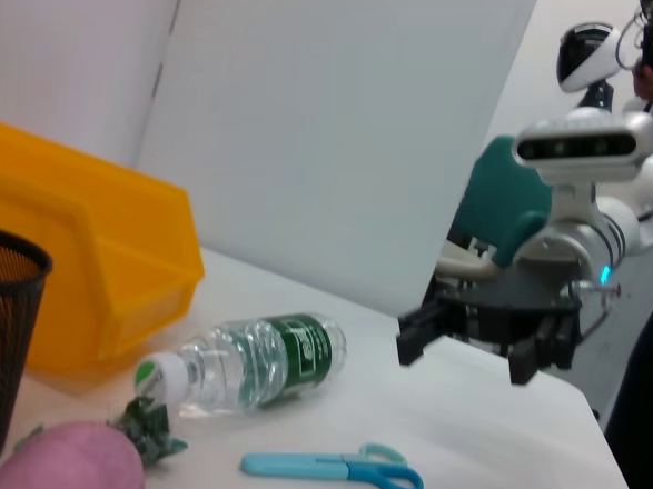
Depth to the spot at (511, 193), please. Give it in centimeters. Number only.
173.5
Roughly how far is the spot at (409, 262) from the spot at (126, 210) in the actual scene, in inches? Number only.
15.6
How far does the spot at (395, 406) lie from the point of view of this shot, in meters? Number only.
0.562
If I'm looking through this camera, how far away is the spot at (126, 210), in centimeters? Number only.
53.4
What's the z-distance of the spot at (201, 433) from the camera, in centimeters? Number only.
42.8
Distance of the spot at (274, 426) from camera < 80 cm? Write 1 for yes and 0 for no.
1
